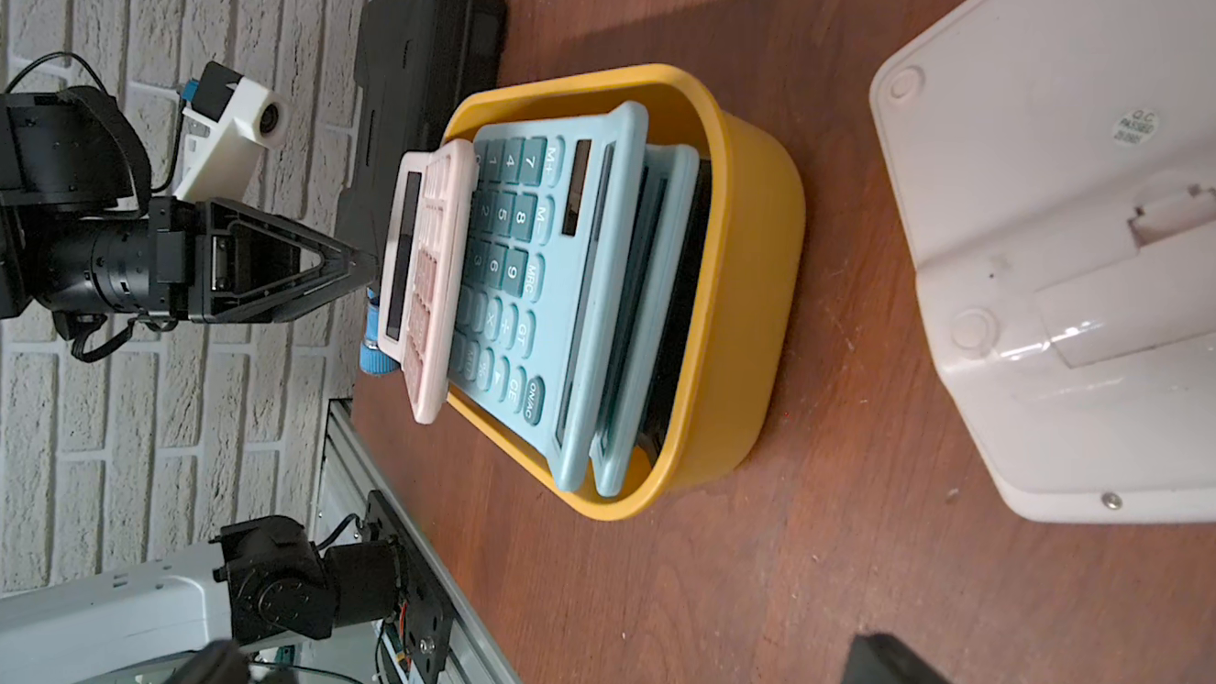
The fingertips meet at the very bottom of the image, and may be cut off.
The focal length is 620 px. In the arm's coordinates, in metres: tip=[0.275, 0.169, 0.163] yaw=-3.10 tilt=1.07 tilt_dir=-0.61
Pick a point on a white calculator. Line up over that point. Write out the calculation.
White calculator: pixel (1178, 214)
Spot straight below the gripper: (997, 541)
Error right in the picture ~ 0.047 m
Error up in the picture ~ 0.080 m
Picture right, in the arm's axes = (cos(yaw), sin(yaw)) = (cos(-3.10), sin(-3.10)) = (-0.999, -0.042)
Picture up, in the arm's axes = (-sin(yaw), cos(yaw)) = (0.042, -0.999)
Move = error right * picture right + error up * picture up = 0.047 * (-0.999, -0.042) + 0.080 * (0.042, -0.999) = (-0.044, -0.082) m
Target = tip + move = (0.275, 0.169) + (-0.044, -0.082) = (0.231, 0.087) m
Length of the move = sqrt((-0.044)**2 + (-0.082)**2) = 0.093 m
Lined up before moving (within 0.02 m)? 0.093 >= 0.02, so no
